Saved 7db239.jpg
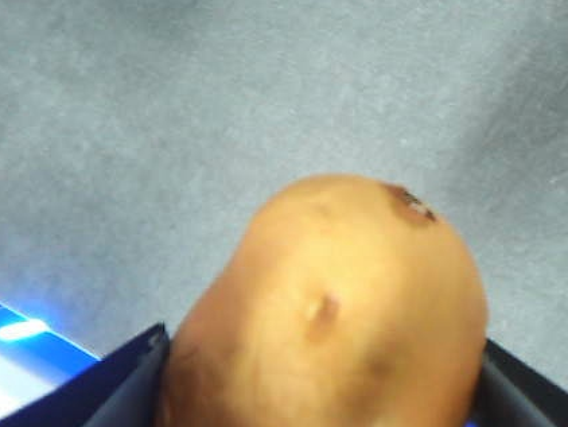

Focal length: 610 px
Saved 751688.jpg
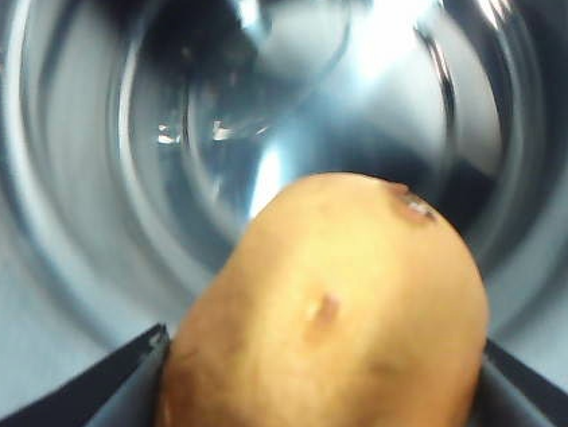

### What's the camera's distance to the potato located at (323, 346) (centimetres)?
Approx. 8.9 cm

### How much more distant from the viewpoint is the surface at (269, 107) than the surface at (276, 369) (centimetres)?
Approx. 22.4 cm

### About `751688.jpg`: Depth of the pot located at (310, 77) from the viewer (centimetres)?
Approx. 31.0 cm

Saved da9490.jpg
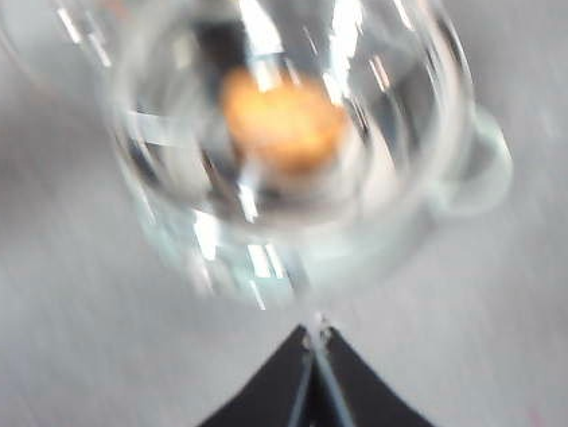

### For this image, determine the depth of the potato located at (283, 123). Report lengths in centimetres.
Approx. 45.2 cm

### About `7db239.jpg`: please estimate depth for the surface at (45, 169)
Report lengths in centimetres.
Approx. 36.3 cm

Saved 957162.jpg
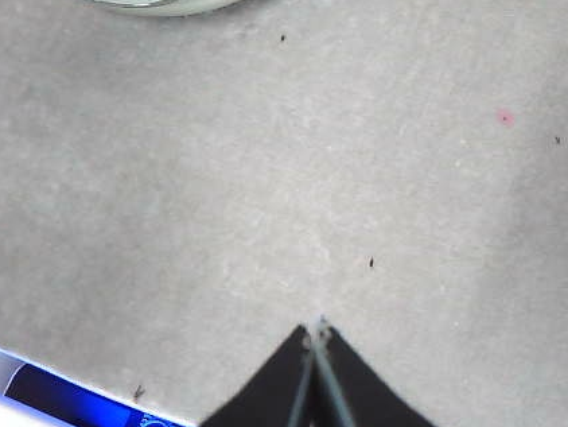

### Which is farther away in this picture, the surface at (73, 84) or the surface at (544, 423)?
The surface at (73, 84)

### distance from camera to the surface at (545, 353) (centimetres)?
Approx. 36.9 cm

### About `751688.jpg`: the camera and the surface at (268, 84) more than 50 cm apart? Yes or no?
No

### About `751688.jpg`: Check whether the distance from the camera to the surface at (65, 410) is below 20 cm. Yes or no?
Yes

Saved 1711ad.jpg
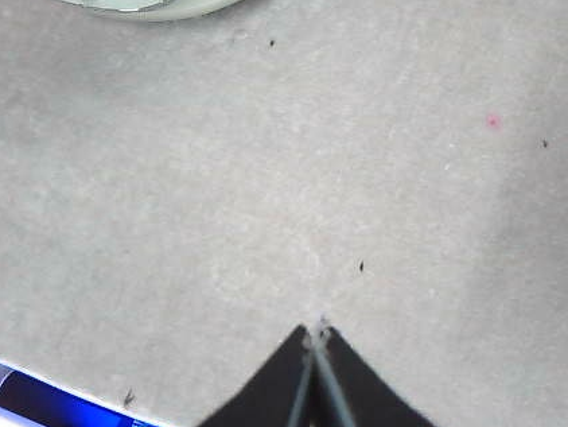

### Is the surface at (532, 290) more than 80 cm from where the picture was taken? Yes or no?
No

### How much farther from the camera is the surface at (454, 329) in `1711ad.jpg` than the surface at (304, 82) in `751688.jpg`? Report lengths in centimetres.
6.7 cm

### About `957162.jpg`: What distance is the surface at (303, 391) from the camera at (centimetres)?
Approx. 10.1 cm

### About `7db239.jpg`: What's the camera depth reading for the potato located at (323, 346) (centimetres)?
Approx. 9.0 cm

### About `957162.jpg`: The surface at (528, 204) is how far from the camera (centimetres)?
Approx. 38.9 cm

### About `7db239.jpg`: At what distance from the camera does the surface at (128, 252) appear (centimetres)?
Approx. 36.1 cm

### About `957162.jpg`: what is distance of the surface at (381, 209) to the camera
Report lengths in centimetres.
Approx. 39.5 cm

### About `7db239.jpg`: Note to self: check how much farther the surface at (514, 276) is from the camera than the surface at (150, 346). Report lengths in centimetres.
Approx. 22.2 cm

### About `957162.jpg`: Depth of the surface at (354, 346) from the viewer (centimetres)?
Approx. 37.8 cm

